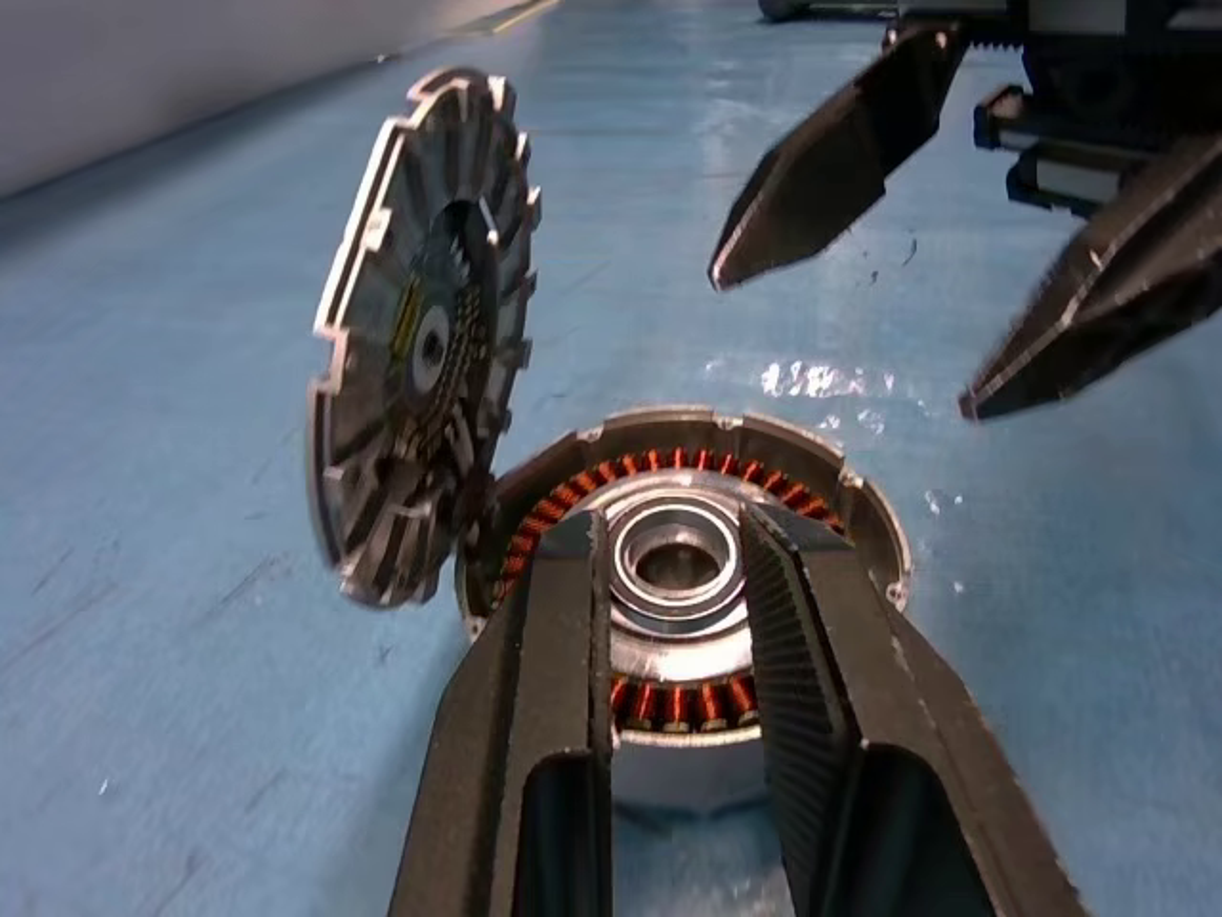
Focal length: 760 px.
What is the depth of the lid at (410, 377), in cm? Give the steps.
True size ≈ 8.5 cm
Edge pixels: (349, 592), (495, 80)
Size in pixels = √((495 − 349)² + (592 − 80)²) = 532 px
Depth = focal length × true size / size in pixels = 760 × 8.5 / 532 = 12.1 cm
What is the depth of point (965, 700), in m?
0.07
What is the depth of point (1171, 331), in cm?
10.8
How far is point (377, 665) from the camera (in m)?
0.18
